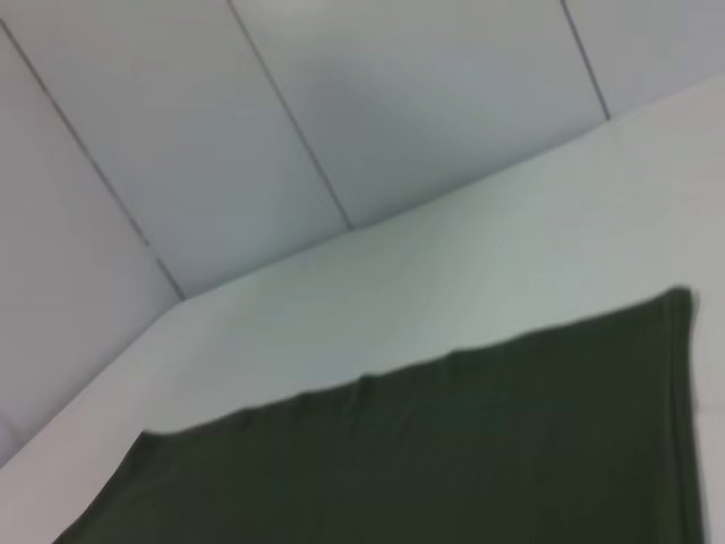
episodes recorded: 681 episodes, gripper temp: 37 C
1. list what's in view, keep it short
Dark fabric, white wall, pale panels with dark seams
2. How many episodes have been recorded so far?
681 episodes
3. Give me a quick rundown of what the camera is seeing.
A dark green, nearly black piece of fabric hangs or stands in front of a plain white wall. Above the wall is a pale paneled surface with thin dark seams, and the whole view is tilted and a bit blurry.
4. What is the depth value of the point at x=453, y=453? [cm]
42.5 cm
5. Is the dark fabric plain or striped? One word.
Plain
